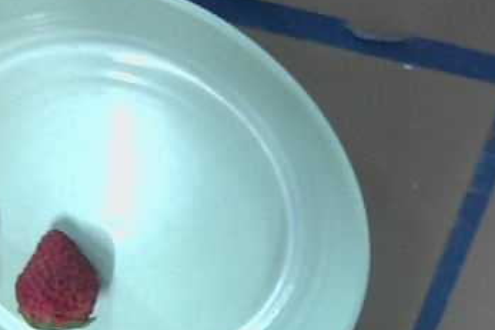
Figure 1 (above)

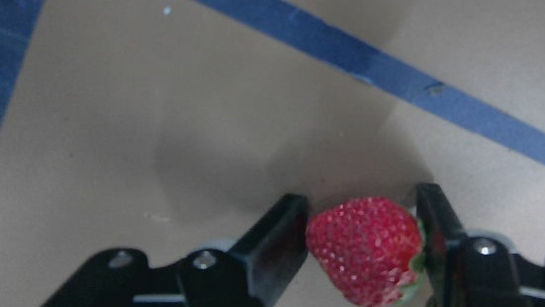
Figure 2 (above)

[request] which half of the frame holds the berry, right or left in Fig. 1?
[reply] Left.
